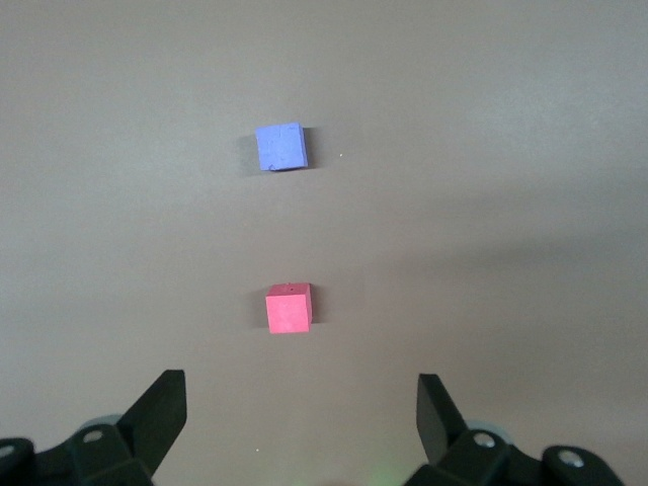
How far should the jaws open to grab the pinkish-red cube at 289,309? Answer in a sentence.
To grasp the pinkish-red cube at 289,309, the gripper must open about 6.6 centimeters.
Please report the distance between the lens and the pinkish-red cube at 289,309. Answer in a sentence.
Looking through the camera, the pinkish-red cube at 289,309 is about 58.4 centimeters away.
